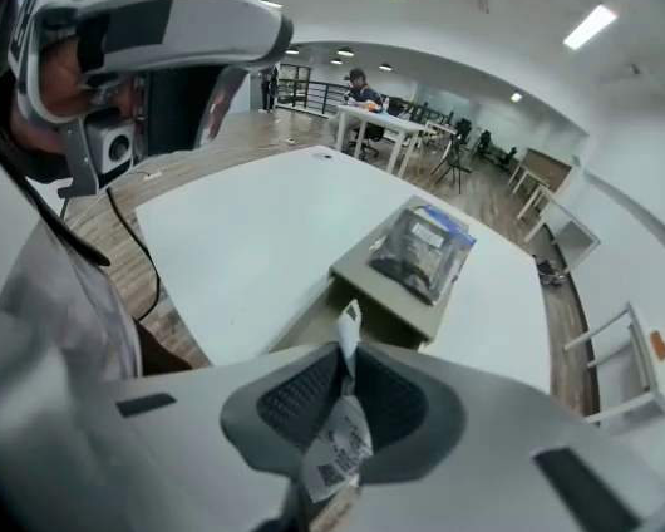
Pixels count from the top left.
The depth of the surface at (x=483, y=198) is 253.1 cm.
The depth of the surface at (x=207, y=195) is 33.6 cm.
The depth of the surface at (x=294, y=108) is 475.0 cm.
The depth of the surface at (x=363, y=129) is 218.4 cm.
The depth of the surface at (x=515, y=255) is 35.9 cm.
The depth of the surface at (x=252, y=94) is 398.2 cm.
